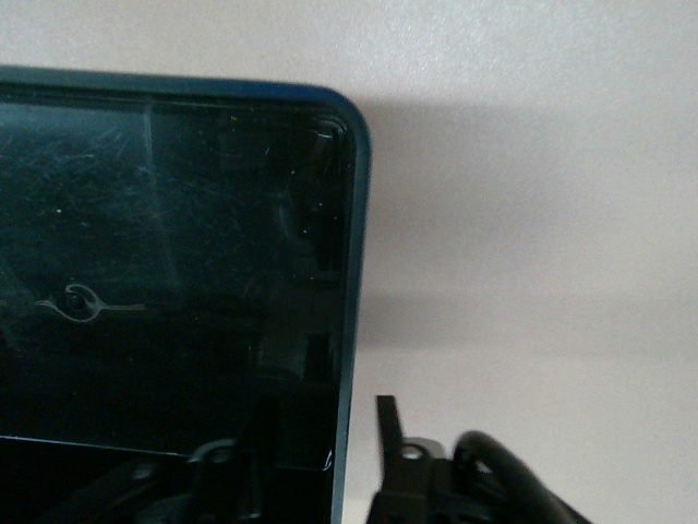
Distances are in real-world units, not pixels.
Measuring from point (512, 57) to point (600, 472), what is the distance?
25.6 centimetres

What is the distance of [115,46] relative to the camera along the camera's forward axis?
19.3cm

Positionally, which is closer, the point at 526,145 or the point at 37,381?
the point at 526,145

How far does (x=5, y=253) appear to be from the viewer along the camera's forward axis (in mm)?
219

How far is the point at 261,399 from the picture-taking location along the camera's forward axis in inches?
9.48

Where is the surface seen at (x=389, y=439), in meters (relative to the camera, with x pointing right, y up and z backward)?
(0.011, -0.053, -0.126)

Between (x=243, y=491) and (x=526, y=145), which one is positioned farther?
(x=526, y=145)

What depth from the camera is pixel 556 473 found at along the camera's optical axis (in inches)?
10.66

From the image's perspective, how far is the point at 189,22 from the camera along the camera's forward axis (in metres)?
0.187

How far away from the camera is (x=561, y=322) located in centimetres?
23.0

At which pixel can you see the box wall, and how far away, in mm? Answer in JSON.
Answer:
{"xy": [352, 273], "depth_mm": 168}

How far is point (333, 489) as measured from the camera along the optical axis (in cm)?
16.8

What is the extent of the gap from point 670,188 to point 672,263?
4.0cm

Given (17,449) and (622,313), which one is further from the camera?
(17,449)

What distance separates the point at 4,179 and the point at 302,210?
0.484 ft

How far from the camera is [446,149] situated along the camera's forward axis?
201 mm

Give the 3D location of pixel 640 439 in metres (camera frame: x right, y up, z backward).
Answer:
(0.177, -0.108, -0.256)

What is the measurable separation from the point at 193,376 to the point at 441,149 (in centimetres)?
18.0
